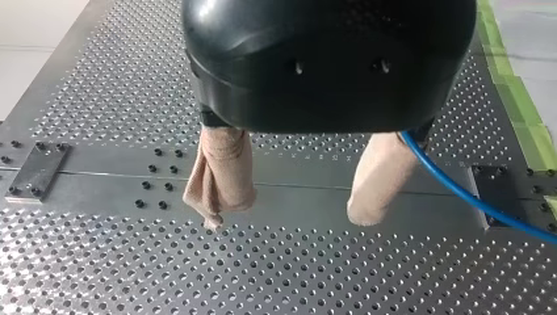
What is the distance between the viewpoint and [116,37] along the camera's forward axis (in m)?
0.764

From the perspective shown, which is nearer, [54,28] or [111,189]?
[111,189]

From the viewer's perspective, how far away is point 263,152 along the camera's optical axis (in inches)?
22.98

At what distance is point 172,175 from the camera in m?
0.556

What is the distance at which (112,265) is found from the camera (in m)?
0.472

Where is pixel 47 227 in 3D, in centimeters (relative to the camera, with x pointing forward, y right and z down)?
(50.2, -29.5, 7.3)

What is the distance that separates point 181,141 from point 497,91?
1.721 ft

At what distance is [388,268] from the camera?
0.473 m

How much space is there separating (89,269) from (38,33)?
163.3cm

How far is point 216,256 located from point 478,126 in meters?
0.444

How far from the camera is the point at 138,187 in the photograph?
21.40 inches

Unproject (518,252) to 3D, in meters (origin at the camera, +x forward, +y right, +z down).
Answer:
(0.490, 0.288, 0.101)

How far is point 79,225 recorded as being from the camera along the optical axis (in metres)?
0.505

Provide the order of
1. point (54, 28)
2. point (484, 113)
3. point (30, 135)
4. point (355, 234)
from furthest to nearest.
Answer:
point (54, 28) > point (484, 113) > point (30, 135) > point (355, 234)

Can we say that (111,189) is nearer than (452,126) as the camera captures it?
Yes

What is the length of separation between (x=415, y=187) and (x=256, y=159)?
22.5 cm

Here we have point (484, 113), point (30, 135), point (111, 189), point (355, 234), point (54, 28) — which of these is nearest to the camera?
point (355, 234)

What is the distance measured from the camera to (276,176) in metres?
0.557

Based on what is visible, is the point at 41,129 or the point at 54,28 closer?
the point at 41,129

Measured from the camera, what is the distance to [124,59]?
72.1cm

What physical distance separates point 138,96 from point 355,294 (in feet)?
1.516

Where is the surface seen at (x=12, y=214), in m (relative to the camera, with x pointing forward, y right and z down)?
(0.514, -0.348, 0.057)

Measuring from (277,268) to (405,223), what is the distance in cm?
17.4
